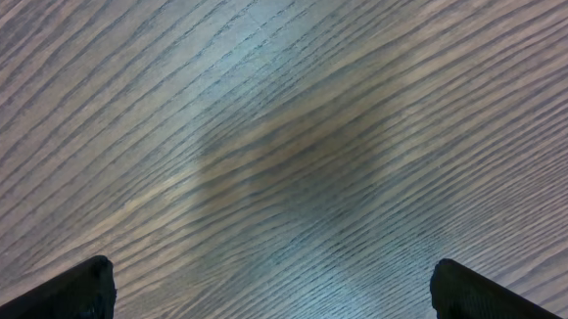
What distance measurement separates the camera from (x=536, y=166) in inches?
7.15

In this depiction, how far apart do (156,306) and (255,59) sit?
0.553ft

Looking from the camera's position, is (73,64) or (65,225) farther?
(65,225)

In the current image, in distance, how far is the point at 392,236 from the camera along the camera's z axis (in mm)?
192

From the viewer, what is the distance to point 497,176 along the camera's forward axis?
0.601 ft

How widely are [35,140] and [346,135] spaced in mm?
181

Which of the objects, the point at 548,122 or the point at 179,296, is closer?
the point at 548,122

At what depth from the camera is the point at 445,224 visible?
19.0 centimetres

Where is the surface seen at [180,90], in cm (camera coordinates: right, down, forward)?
(-5.8, -3.9, 17.6)

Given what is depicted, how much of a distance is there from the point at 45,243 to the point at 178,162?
0.104m

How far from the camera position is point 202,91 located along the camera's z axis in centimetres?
17.6

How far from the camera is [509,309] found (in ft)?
0.218

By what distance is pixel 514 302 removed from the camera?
6.7cm

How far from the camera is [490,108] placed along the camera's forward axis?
0.573ft

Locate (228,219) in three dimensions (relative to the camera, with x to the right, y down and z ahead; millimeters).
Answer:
(-33, 36, 192)

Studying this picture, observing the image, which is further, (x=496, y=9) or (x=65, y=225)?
(x=65, y=225)

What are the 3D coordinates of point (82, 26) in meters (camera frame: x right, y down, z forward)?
(-0.110, -0.072, 0.170)

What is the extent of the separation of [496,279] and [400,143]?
0.108m

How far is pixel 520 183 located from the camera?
184mm

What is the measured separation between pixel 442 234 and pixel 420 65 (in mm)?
101

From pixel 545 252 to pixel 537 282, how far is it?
20mm
